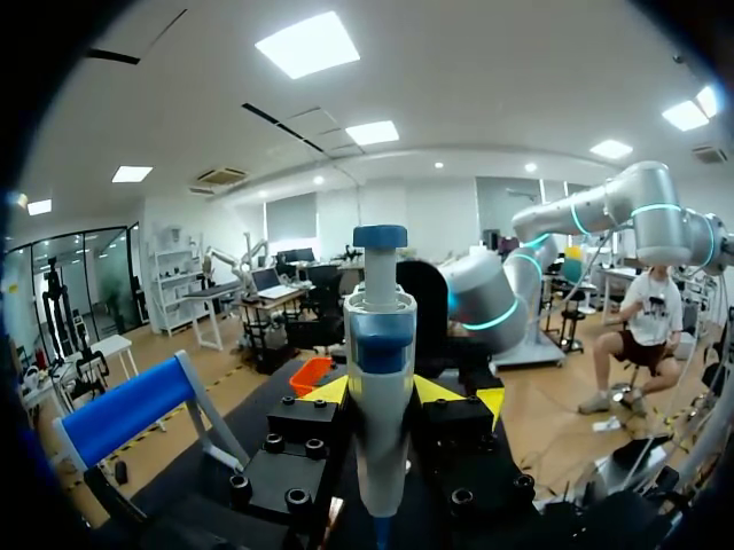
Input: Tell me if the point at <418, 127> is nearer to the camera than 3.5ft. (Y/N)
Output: N
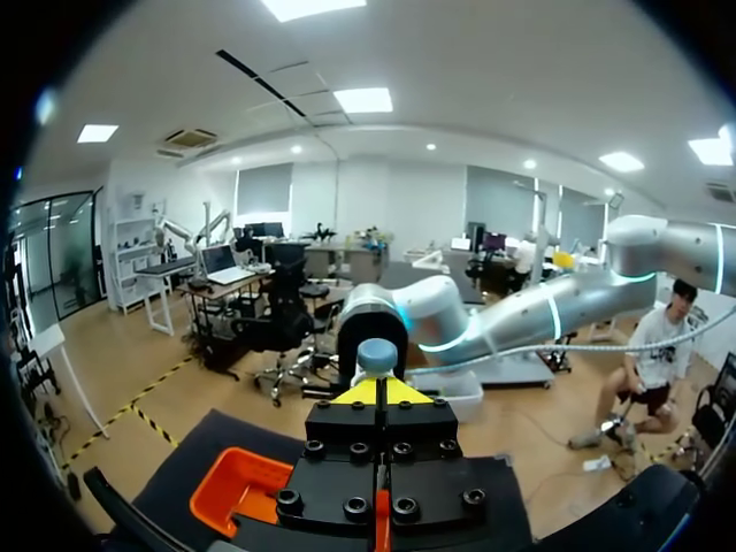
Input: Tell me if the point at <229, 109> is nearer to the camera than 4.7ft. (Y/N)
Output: N
